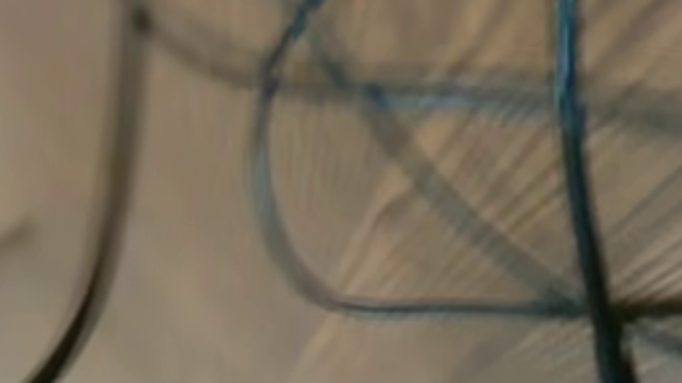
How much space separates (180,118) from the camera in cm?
44.6

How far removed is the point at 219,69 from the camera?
37.7 centimetres

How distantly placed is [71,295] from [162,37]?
2.213ft

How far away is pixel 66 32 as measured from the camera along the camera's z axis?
0.499 m

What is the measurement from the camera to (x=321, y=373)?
1.685ft

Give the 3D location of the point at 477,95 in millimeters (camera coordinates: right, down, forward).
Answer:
(42, -29, 258)

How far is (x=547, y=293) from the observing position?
0.289 meters

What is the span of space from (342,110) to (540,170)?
0.092 metres

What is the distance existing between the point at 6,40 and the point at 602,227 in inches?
19.10

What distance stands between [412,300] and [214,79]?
133 millimetres

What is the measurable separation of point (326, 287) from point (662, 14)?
0.878 feet

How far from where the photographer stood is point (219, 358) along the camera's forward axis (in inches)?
26.89

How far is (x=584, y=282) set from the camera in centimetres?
27.0

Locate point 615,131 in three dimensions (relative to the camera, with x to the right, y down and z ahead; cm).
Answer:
(7.3, -1.6, 22.4)

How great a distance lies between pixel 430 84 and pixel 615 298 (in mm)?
89

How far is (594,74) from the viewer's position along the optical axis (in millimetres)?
218

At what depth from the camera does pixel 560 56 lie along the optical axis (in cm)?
22.3

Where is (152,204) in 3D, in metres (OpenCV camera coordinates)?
(-0.125, 0.010, 0.569)
